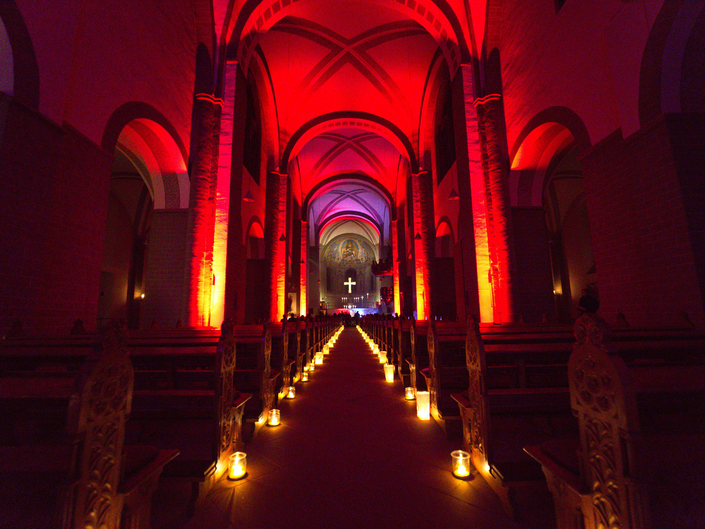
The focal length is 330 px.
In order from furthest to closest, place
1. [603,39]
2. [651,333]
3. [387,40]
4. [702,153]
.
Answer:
[387,40] → [603,39] → [702,153] → [651,333]

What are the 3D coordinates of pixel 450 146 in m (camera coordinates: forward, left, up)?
(9.60, -2.83, 3.41)

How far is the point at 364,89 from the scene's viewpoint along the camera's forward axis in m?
11.7

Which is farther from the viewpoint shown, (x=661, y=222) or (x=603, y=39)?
(x=603, y=39)

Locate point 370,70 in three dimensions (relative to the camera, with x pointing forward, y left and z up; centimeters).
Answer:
(1092, -59, 636)

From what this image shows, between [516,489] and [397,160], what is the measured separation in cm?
1608

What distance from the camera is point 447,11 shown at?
299 inches

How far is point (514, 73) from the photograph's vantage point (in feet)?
23.2

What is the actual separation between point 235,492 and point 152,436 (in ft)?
3.41

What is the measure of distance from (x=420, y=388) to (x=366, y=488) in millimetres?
1654

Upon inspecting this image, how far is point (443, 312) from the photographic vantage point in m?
11.2

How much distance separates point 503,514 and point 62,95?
593cm

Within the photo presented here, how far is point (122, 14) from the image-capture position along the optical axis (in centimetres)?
532

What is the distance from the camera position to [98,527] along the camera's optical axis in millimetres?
1059

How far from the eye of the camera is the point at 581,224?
37.7ft

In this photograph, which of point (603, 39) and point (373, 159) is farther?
point (373, 159)

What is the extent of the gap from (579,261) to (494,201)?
7.09m

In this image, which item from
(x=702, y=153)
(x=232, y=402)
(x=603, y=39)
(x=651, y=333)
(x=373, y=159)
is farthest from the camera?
(x=373, y=159)

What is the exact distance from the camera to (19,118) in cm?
361

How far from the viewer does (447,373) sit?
284cm

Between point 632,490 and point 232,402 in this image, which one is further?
point 232,402

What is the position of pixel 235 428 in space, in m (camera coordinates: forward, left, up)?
(2.10, 0.73, -1.03)

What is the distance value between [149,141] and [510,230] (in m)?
7.48
